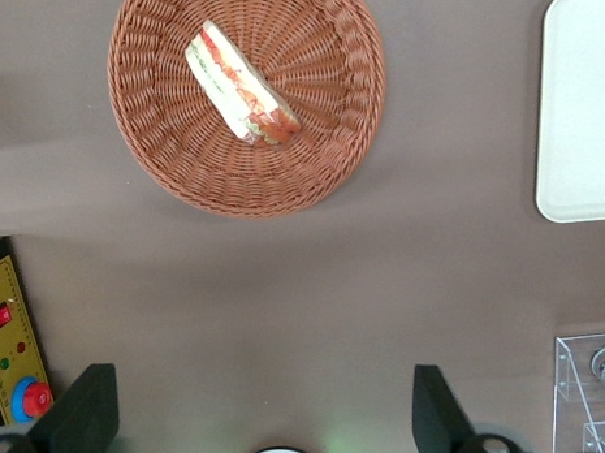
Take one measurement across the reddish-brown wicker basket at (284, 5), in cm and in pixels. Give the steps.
Actual size ≈ 28.8 cm
Opposite edges: (109, 74), (384, 74)
Size in the image = 384 − 109 = 275 px
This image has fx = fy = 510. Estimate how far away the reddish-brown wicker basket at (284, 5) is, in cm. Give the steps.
Distance = focal length × actual size ÷ size in the image = 510 × 28.8 ÷ 275 = 53.4 cm
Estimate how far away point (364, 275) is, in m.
0.65
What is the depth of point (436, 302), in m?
0.66
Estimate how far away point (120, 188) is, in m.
0.62
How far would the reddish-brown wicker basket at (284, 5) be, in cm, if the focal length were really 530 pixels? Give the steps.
Distance = focal length × actual size ÷ size in the image = 530 × 28.8 ÷ 275 = 55.5 cm
